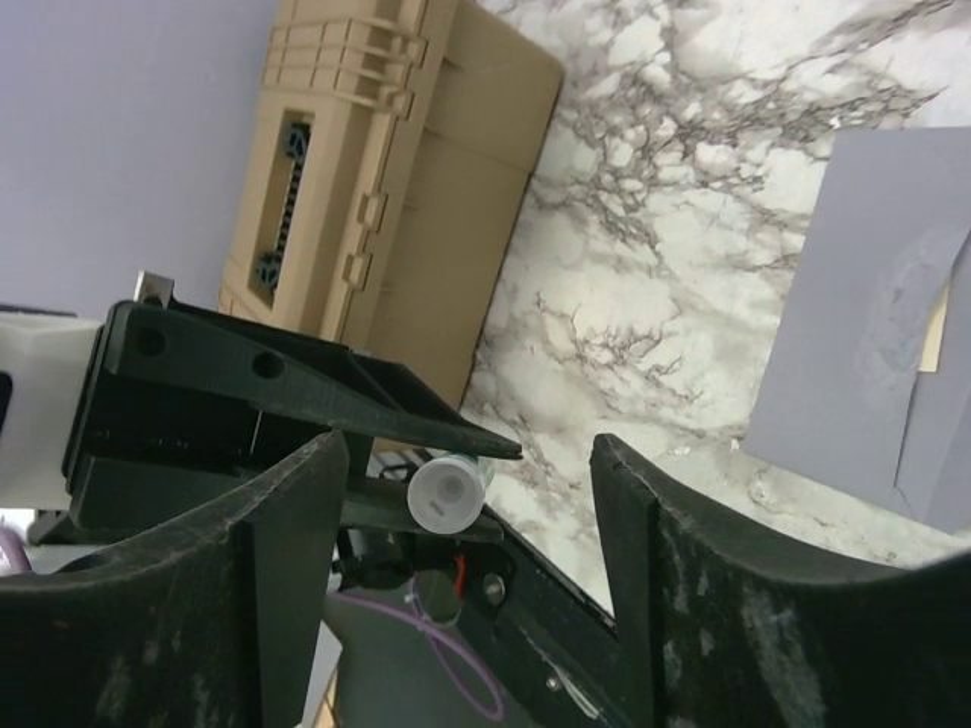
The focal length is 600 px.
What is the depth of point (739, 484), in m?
0.416
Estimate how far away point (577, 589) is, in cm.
51.9
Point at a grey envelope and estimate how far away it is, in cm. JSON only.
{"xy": [891, 219], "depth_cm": 35.4}
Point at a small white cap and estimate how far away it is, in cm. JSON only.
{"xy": [446, 489], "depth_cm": 16.0}
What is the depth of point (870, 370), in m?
0.358
